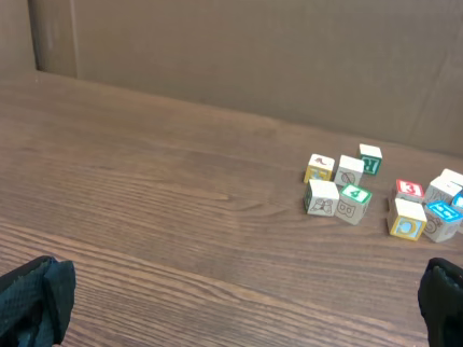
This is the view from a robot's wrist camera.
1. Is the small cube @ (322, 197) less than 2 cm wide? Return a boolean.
false
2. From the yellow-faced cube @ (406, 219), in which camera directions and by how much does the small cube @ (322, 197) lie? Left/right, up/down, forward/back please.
8.7 cm left / 2.2 cm up / 1.3 cm forward
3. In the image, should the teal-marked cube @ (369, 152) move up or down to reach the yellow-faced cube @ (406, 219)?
down
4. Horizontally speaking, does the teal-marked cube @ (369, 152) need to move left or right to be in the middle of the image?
left
